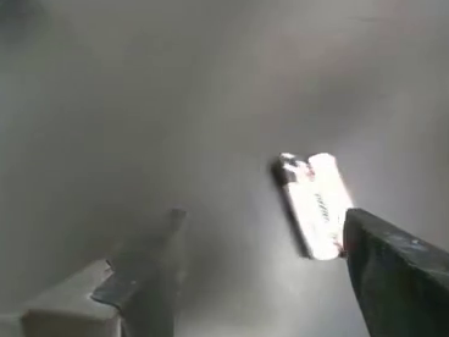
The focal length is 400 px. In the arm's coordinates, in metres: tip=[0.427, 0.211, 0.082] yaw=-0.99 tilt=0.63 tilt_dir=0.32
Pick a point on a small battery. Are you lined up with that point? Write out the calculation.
Small battery: pixel (309, 176)
Where the gripper would land if lowered straight down: (210, 239)
Gap right in the image ≈ 0.050 m
Gap up in the image ≈ 0.032 m
Image right, in the arm's axes = (cos(yaw), sin(yaw)) = (cos(-0.99), sin(-0.99)) = (0.549, -0.836)
Image up, in the arm's axes = (-sin(yaw), cos(yaw)) = (0.836, 0.549)
Move = gap right × image right + gap up × image up = 0.050 × (0.549, -0.836) + 0.032 × (0.836, 0.549) = (0.054, -0.024) m
Goal = tip + move = (0.427, 0.211) + (0.054, -0.024) = (0.481, 0.187) m
Length of the move = √(0.054² + (-0.024)²) = 0.059 m
Lined up (within 0.02 m)? 0.059 ≥ 0.02, so no
